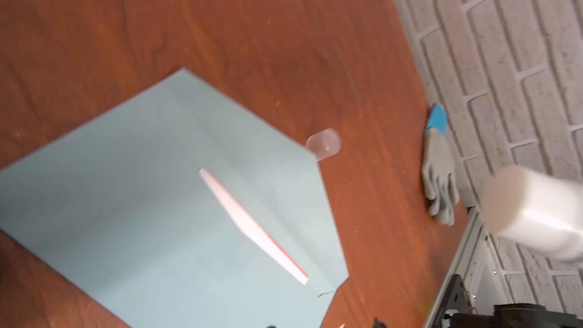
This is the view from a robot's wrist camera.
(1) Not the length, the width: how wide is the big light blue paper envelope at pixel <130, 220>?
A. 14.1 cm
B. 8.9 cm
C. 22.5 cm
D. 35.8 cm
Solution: C.
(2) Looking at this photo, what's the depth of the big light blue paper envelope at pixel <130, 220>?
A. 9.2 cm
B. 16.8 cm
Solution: B.
